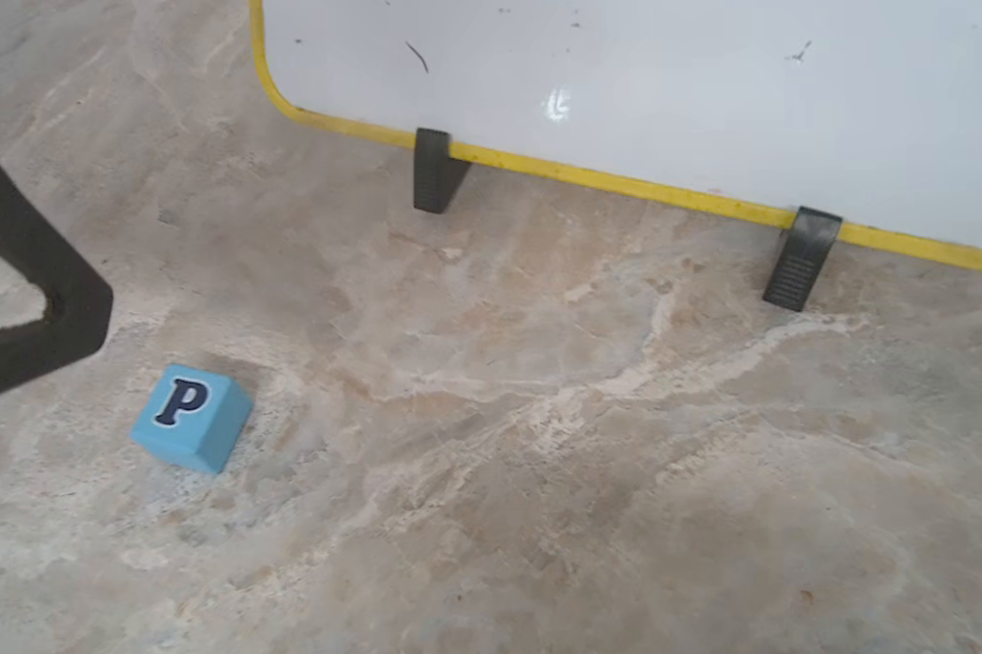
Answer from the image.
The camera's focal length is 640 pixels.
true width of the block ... 3.4 centimetres
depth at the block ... 22.5 centimetres
